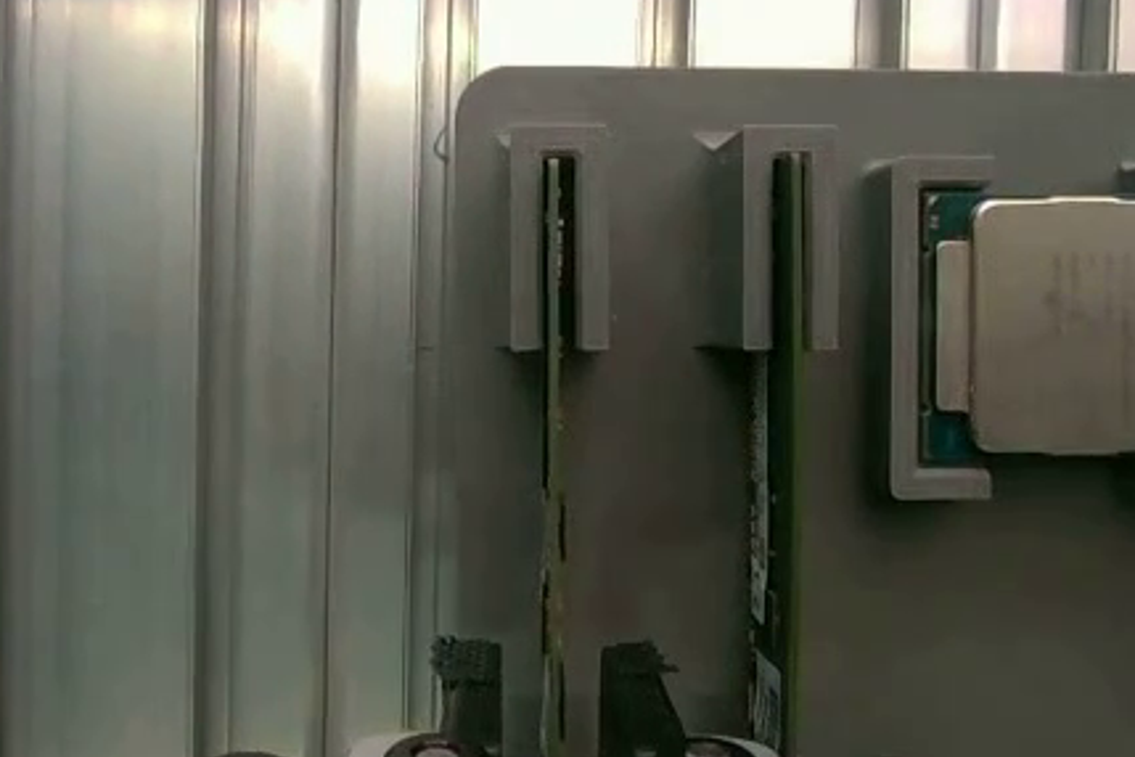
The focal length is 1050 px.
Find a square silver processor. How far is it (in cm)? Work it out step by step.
Position in the image: (1078, 281)
Edge pixels: (1082, 199), (1082, 453)
Size in pixels = 453 - 199 = 254 px
Real size ~ 4.3 cm
Distance = focal length * real size / size in pixels = 1050 * 4.3 / 254 = 17.8 cm
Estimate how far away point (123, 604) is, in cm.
19.1
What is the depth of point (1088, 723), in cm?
19.0
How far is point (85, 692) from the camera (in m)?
0.191
